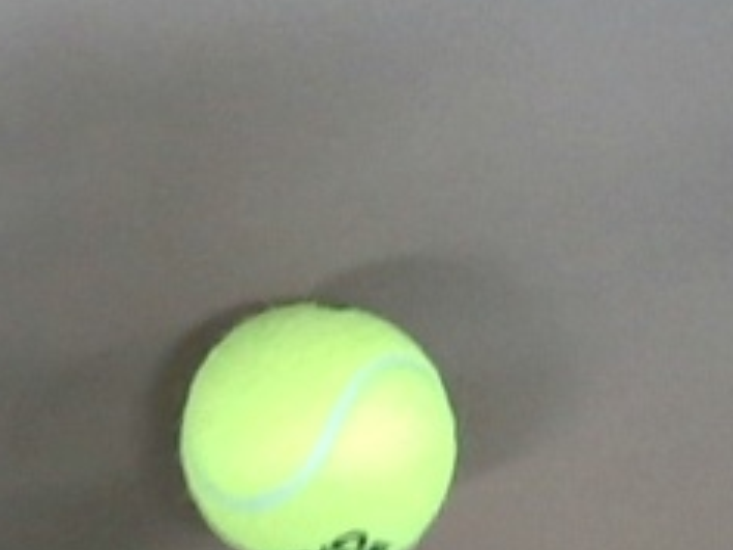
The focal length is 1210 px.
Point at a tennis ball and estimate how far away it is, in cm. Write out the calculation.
Location: (318, 452)
Endpoints: (187, 396), (450, 483)
Span in pixels = √((450 − 187)² + (483 − 396)²) = 277 px
Physical span ≈ 6.8 cm
Distance from the camera = focal length × physical span / span in pixels = 1210 × 6.8 / 277 = 29.7 cm
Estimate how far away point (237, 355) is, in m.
0.29
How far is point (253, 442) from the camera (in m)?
0.28
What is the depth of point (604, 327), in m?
0.33
